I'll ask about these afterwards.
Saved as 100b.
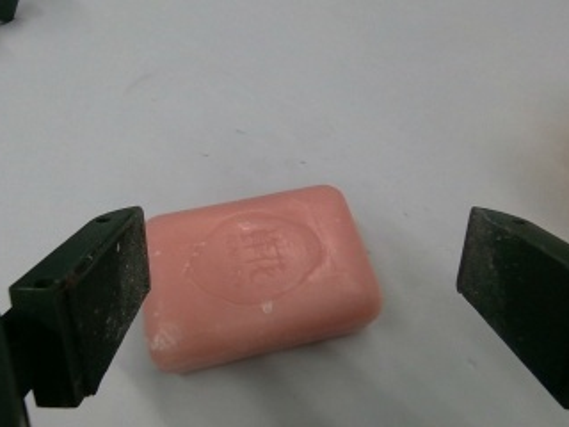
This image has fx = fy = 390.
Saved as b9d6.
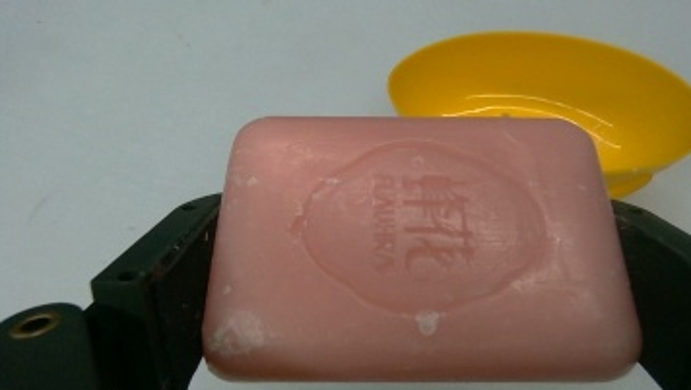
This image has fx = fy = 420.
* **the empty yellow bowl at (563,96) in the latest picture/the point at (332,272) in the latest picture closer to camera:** The point at (332,272) in the latest picture.
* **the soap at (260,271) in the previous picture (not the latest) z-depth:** 128mm.
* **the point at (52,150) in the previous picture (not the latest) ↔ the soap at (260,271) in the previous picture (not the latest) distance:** 135mm.
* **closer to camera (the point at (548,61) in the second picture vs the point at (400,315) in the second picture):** The point at (400,315) in the second picture.
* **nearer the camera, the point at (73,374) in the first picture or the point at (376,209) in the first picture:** The point at (73,374) in the first picture.
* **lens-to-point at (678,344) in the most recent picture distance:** 67mm.
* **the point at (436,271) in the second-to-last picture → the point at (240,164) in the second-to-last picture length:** 99mm.
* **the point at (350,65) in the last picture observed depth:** 283mm.
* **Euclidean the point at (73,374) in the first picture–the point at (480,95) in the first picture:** 230mm.
